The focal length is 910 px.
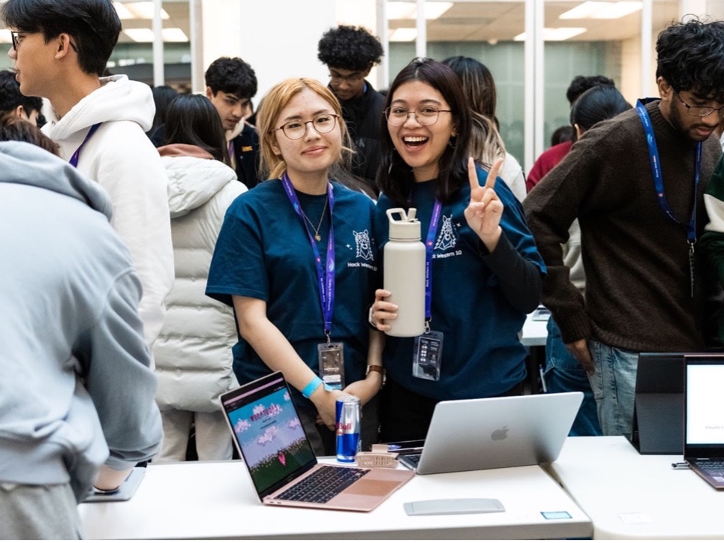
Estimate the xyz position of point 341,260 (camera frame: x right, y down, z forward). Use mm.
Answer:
(-50, -27, 2268)

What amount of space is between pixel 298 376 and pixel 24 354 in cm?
97

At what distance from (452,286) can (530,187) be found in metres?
2.76

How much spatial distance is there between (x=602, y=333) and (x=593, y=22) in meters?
5.70

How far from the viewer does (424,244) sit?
2.18 meters

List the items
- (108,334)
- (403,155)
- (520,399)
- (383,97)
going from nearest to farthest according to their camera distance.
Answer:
(108,334), (520,399), (403,155), (383,97)

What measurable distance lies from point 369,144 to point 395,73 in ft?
11.7

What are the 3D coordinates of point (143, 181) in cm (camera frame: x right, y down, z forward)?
(-48, -20, 201)

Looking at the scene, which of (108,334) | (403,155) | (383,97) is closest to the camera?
(108,334)

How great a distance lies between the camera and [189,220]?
308 centimetres

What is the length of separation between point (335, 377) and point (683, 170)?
1.11 meters

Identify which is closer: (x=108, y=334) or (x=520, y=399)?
(x=108, y=334)

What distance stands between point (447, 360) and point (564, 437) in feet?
1.09

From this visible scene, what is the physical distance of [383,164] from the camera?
7.86ft

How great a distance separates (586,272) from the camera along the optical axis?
102 inches

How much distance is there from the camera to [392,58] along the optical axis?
745 cm

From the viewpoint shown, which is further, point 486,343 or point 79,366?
point 486,343

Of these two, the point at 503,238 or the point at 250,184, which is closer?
the point at 503,238

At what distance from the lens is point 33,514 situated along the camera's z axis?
1305mm

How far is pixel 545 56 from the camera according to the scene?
7499mm

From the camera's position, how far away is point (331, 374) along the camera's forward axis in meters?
2.22

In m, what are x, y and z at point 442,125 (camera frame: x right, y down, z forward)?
(0.20, -0.37, 2.29)

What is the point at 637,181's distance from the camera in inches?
95.8
